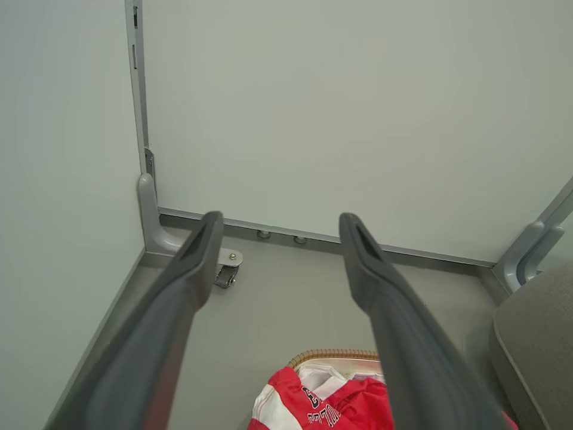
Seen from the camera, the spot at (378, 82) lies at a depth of 53.2 centimeters.
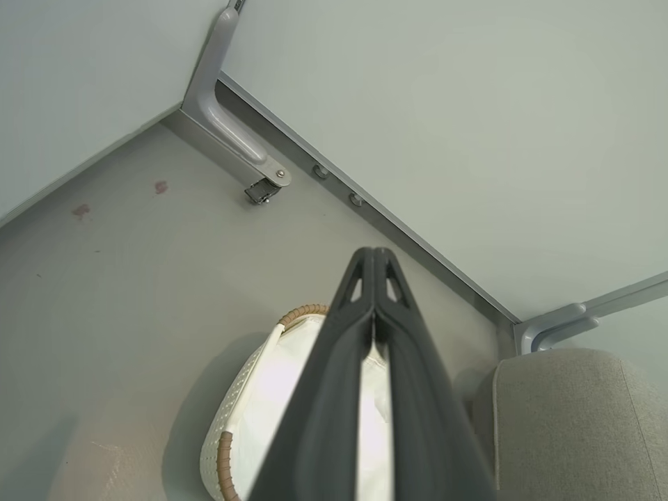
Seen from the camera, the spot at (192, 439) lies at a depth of 42.5 centimeters.
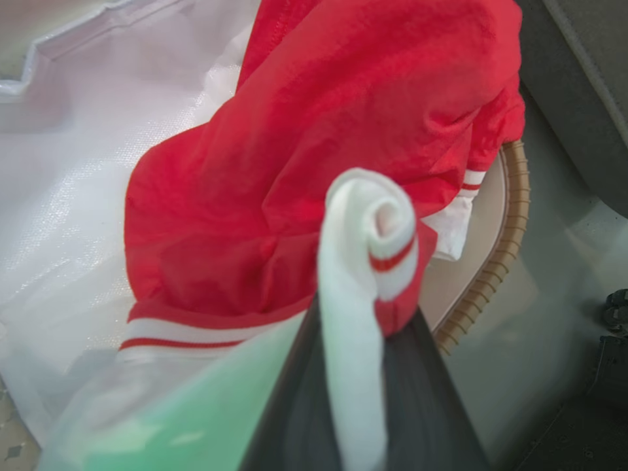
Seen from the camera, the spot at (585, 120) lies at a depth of 25.8 centimeters.
